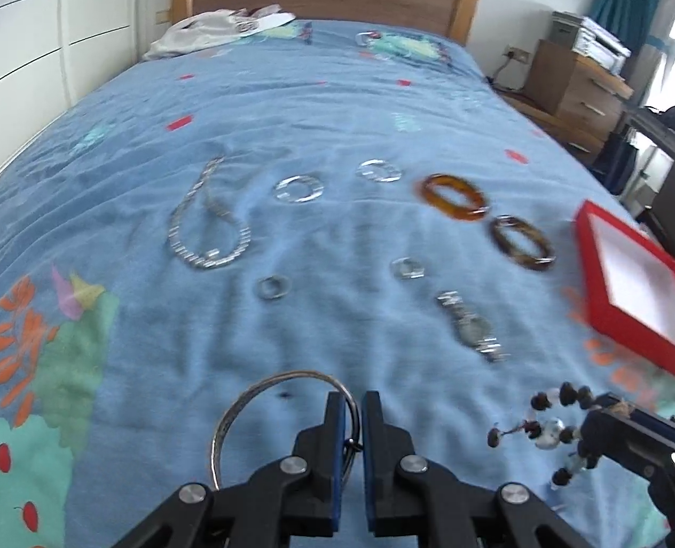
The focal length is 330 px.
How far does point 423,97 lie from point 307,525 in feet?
2.483

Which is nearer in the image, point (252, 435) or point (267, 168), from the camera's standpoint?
point (252, 435)

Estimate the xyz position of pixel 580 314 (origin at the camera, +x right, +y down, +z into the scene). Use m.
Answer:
(0.226, 0.030, 0.245)

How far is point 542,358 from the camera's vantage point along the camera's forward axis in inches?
8.15

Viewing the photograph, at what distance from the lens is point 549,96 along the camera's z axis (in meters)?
1.332

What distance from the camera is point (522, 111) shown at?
4.373 feet

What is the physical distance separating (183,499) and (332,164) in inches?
13.29

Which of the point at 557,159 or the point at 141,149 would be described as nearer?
the point at 141,149

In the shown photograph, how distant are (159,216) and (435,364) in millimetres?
263

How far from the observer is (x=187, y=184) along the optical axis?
302 millimetres

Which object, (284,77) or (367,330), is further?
(284,77)

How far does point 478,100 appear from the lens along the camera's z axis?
751mm

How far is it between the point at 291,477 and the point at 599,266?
0.335 meters

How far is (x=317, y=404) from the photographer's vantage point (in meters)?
0.179

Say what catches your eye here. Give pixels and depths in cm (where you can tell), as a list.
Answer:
- thin silver bangle (248, 395)
- small ring (273, 287)
- silver necklace (206, 227)
- darker brown bangle (523, 241)
- watch (471, 328): 22.0 cm
- red box (642, 296)

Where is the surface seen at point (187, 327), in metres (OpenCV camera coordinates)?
(-0.102, 0.034, 0.204)

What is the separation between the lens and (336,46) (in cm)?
102.5

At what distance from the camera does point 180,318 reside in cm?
20.7
